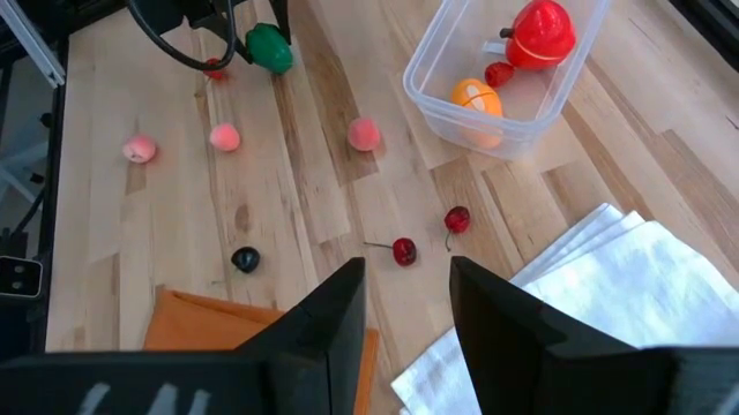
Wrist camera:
How far must you still advance to be level with the cherry at [457, 214]? In centimetres, please.
Answer:
20.6 centimetres
do i go right to grab the cherry at [457, 214]?
Answer:
yes
